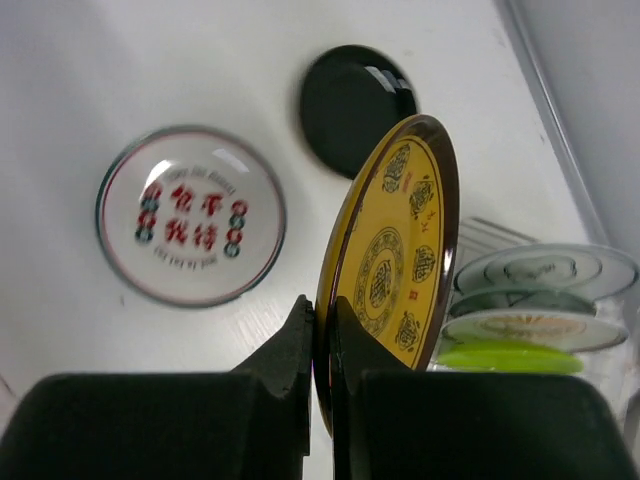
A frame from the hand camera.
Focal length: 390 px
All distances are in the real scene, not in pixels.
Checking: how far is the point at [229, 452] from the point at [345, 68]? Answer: ~45.5 centimetres.
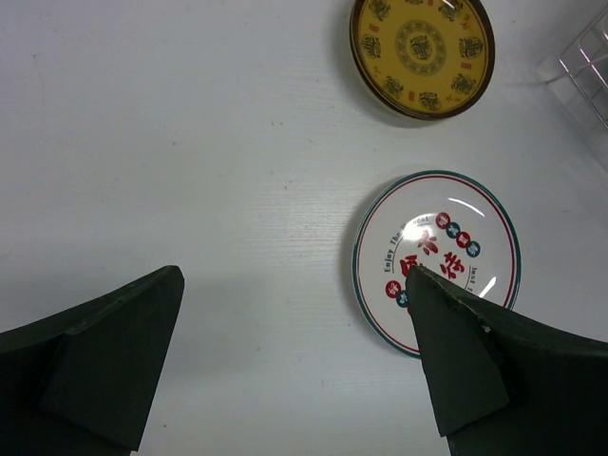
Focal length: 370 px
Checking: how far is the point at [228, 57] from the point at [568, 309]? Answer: ~42.9 centimetres.
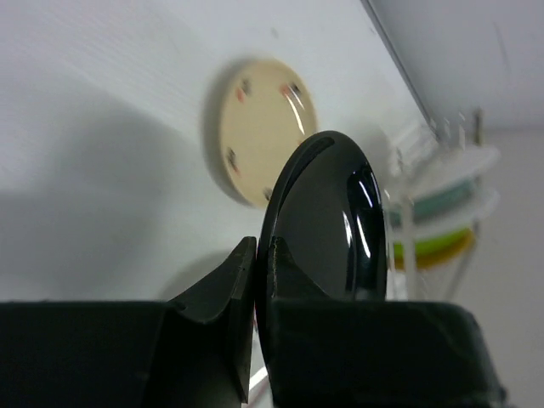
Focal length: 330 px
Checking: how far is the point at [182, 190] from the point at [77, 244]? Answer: ~8.9 centimetres.
